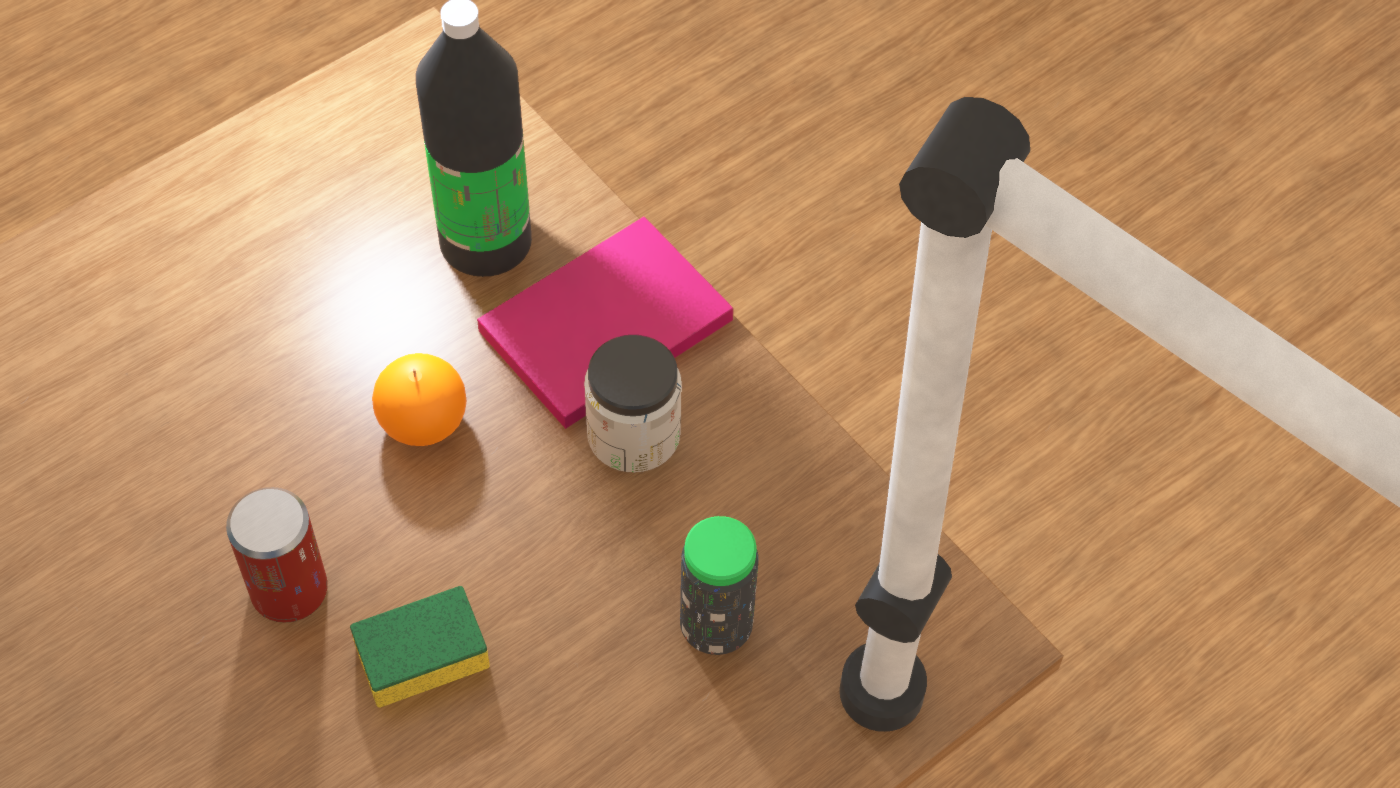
The estimated distance from the can at (277, 554) to the bottle at (474, 146) is 0.39 m.
Measured from the camera, the can at (277, 554) is 1.65 m away.
Going straight from pixel (517, 274) to the jar at (718, 585) covers 0.45 m.
The distance from the camera to pixel (728, 614) is 1.68 m.
The camera's distance to the sponge at (420, 646) comes out to 1.70 m.
Looking through the camera, the jar at (718, 585) is about 1.64 m away.
